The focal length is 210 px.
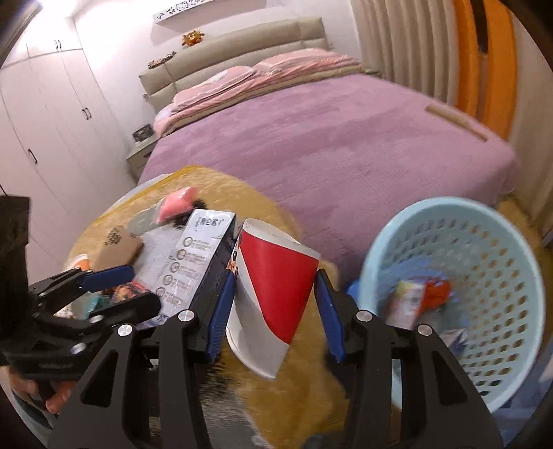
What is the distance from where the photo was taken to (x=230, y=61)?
1.521 metres

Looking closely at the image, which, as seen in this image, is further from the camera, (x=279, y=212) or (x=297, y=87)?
(x=297, y=87)

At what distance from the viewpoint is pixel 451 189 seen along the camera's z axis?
1.385ft

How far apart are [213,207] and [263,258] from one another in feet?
0.617

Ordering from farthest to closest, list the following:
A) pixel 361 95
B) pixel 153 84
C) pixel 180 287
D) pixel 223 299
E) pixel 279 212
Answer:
1. pixel 153 84
2. pixel 361 95
3. pixel 279 212
4. pixel 180 287
5. pixel 223 299

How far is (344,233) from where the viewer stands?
0.433 m

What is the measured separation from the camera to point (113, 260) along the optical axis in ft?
0.719

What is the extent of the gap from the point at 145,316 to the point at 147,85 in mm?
2271

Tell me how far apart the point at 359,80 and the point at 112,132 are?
2346 mm

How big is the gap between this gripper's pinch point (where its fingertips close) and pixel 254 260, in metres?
0.032

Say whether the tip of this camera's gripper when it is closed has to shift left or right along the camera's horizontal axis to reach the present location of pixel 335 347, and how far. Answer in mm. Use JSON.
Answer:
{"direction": "right", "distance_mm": 22}

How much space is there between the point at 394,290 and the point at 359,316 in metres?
0.291

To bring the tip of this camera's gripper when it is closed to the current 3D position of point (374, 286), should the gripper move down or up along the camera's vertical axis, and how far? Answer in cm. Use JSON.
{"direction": "down", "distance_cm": 2.1}

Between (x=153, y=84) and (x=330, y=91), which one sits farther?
(x=153, y=84)

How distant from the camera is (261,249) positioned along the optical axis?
10.5 cm

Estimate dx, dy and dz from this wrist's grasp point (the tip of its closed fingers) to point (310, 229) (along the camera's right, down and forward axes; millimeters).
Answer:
(72, -25, 330)

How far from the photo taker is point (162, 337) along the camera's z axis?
0.062m

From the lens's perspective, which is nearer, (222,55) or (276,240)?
(276,240)

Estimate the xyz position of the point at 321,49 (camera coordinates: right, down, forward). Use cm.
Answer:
(38.9, -152.2, 136.0)

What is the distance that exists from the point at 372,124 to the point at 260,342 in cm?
84.0

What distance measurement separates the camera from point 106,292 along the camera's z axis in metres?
0.223

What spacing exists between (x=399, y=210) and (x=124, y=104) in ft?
8.545

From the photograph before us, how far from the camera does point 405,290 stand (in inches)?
10.90

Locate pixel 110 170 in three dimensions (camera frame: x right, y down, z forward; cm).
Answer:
(-154.4, -50.1, 148.6)

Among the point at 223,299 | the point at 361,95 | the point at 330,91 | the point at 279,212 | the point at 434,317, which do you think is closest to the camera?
the point at 223,299

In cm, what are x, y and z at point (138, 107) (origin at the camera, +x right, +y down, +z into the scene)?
(-149.9, -127.2, 170.1)

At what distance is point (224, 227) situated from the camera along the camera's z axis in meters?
0.189
